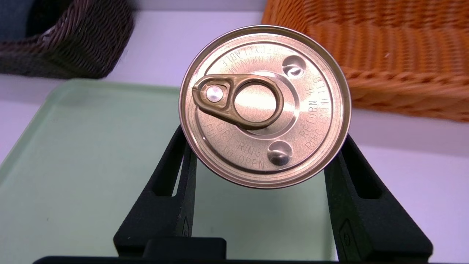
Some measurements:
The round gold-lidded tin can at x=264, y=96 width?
2.8 inches
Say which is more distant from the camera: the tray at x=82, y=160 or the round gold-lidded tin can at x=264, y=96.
the tray
